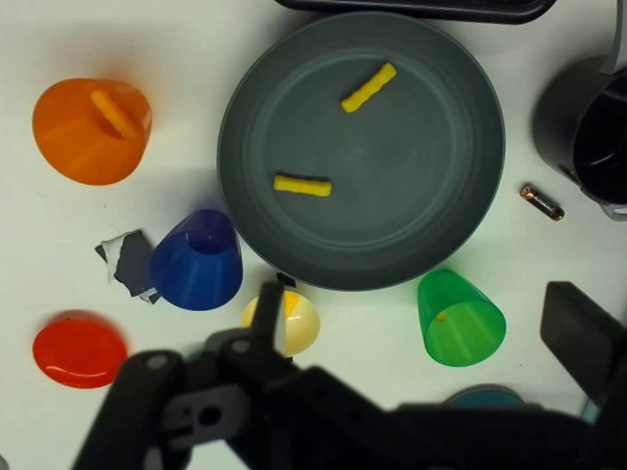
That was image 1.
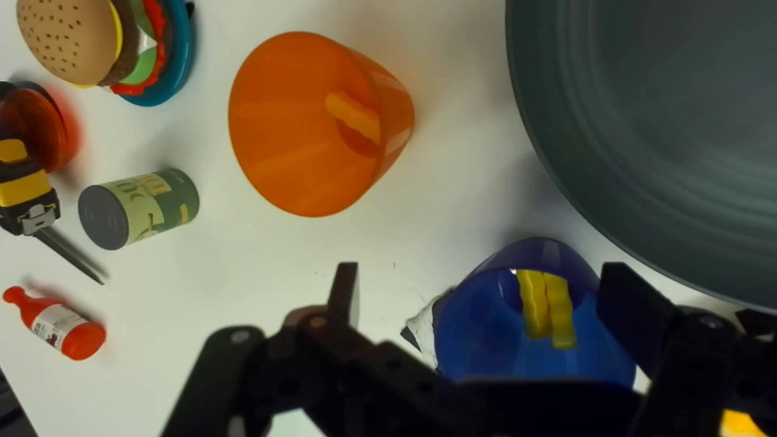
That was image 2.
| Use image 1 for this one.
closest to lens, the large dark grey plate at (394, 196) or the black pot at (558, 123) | The black pot. |
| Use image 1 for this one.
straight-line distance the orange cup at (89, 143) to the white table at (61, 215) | 9.6 centimetres. |
